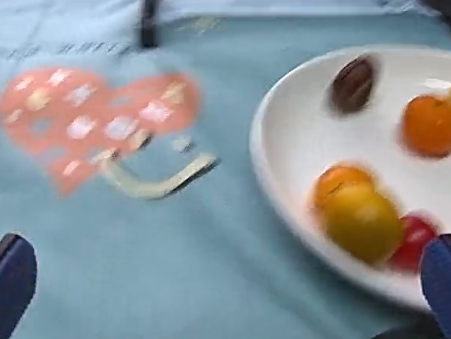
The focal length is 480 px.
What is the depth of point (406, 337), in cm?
20.4
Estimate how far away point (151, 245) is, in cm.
25.1
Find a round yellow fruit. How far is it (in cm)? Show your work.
Position in the image: (358, 216)
Opposite edges: (341, 248), (383, 195)
Apparent size = √((383 − 341)² + (248 − 195)²) = 68 px
Physical size ≈ 3.1 cm
Distance from the camera = focal length × physical size ÷ apparent size = 480 × 3.1 ÷ 68 = 21.9 cm
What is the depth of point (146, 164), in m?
0.305
